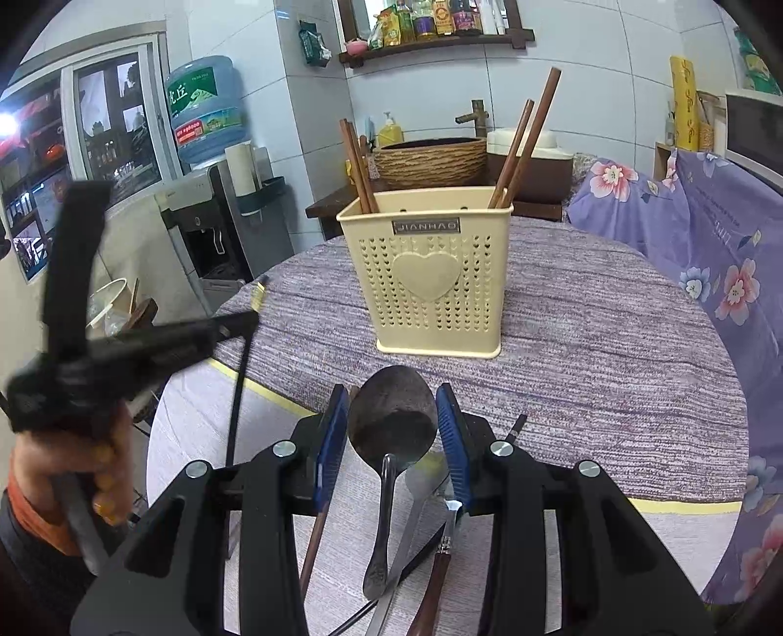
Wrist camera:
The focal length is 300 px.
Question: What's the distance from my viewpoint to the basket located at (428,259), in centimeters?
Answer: Approximately 24.3 centimeters.

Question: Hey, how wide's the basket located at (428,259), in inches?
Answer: Approximately 5.2 inches.

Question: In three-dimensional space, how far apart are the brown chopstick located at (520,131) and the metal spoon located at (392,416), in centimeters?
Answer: Approximately 26.5 centimeters.

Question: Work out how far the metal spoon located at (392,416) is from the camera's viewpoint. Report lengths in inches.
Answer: Approximately 4.3 inches.

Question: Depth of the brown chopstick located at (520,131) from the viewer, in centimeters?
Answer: Approximately 22.2 centimeters.

